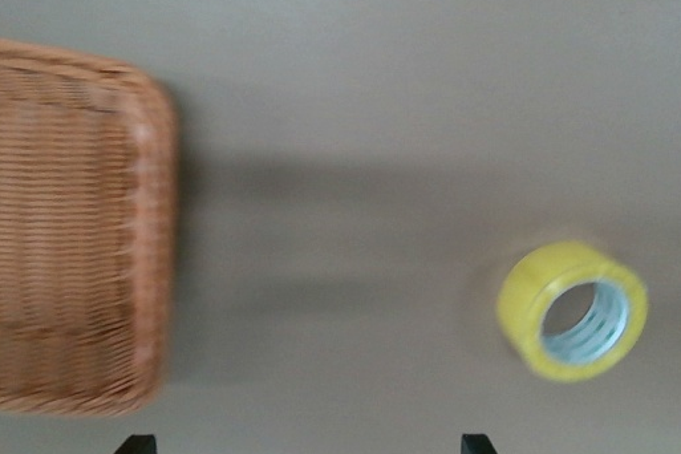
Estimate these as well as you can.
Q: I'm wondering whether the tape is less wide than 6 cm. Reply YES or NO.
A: NO.
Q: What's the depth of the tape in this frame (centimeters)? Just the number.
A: 43.7
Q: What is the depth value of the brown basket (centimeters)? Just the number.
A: 35.2
